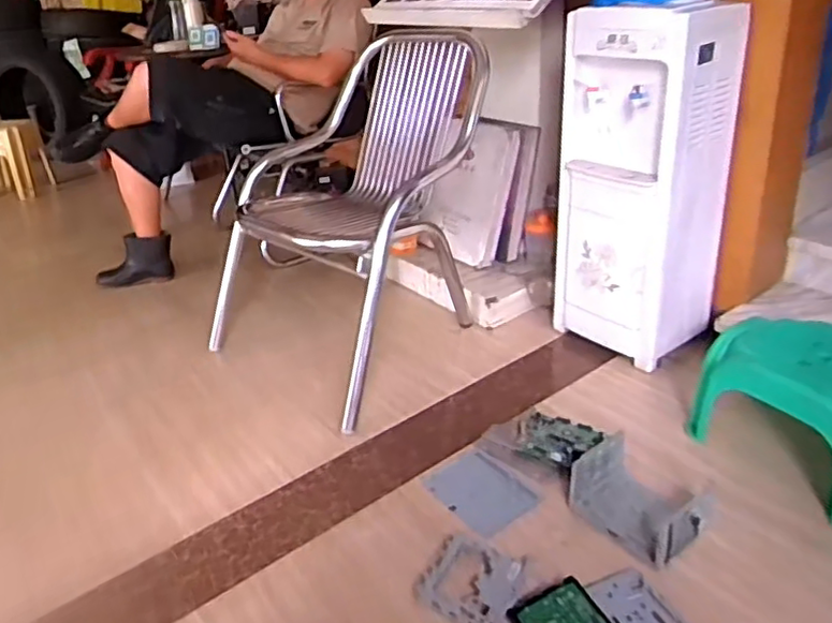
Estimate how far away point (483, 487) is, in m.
1.214
